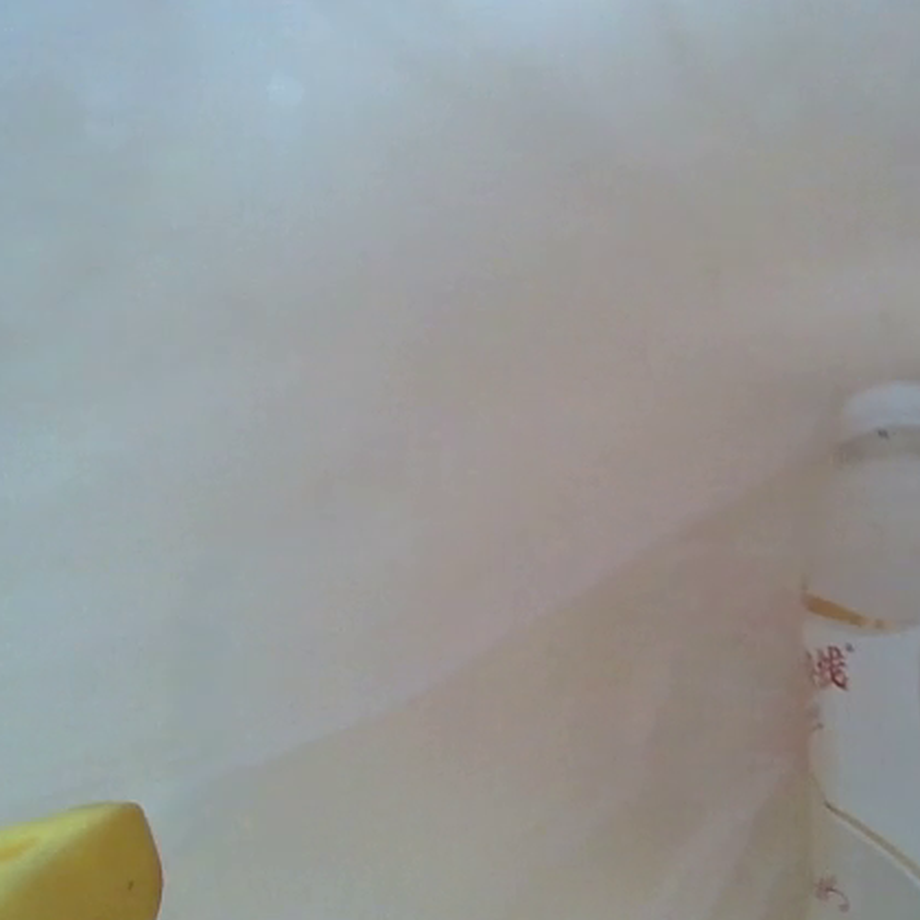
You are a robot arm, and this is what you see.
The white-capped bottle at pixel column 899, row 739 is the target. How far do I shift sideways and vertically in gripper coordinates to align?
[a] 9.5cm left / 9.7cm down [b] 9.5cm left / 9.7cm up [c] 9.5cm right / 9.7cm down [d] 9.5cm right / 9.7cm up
c
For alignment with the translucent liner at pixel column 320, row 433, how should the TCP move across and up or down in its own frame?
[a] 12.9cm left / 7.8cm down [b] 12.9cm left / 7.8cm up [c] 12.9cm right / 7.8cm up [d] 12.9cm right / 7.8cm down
a
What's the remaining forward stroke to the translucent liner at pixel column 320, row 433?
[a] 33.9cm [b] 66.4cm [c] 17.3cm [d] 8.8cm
a
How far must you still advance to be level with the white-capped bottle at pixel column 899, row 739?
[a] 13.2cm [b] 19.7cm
a
